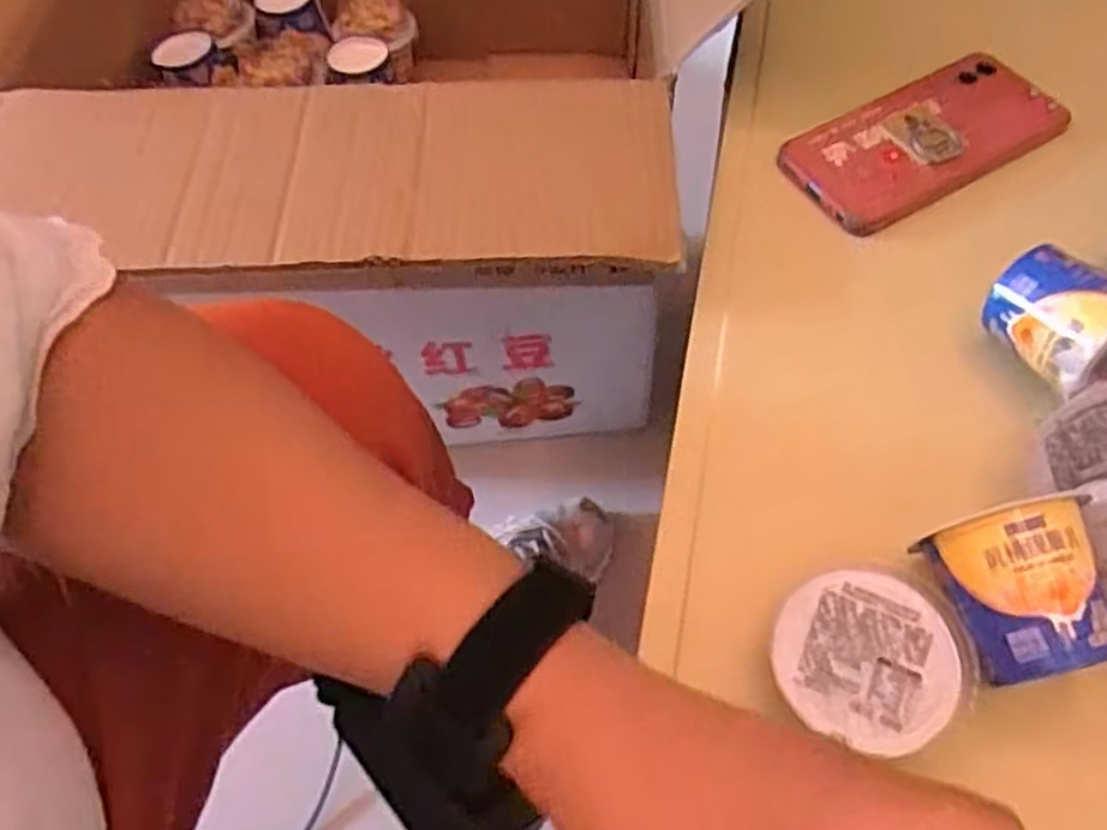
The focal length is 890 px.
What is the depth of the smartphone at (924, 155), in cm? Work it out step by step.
Edges: (809, 198), (1039, 88)
Physical size across the view ≈ 14.7 cm
Size in the image = √((1039 - 809)² + (198 - 88)²) = 255 px
Distance = focal length × physical size / size in the image = 890 × 14.7 / 255 = 51.3 cm
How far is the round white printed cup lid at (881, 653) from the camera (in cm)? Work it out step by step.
Edges: (770, 671), (970, 671)
Physical size across the view ≈ 7.6 cm
Size in the image = 970 - 770 = 200 px
Distance = focal length × physical size / size in the image = 890 × 7.6 / 200 = 33.8 cm
